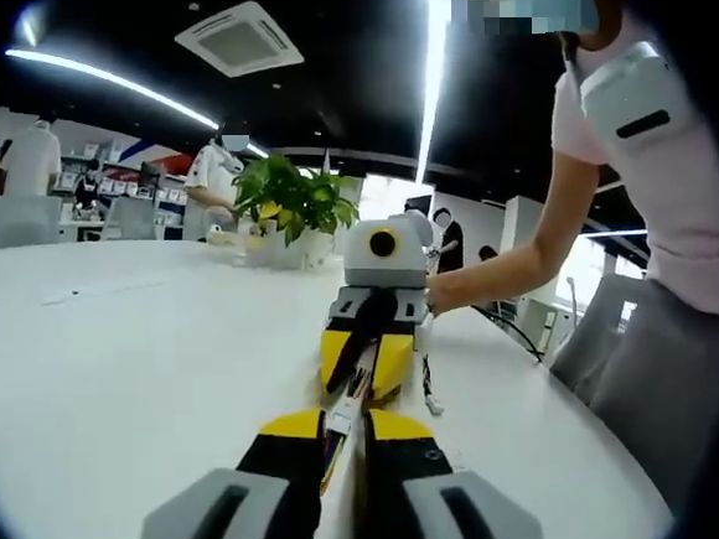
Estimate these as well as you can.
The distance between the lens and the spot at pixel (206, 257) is 65 centimetres.
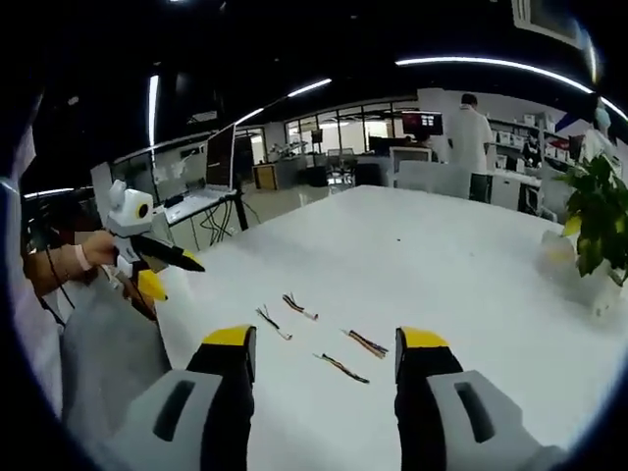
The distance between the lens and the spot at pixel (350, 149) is 531 centimetres.
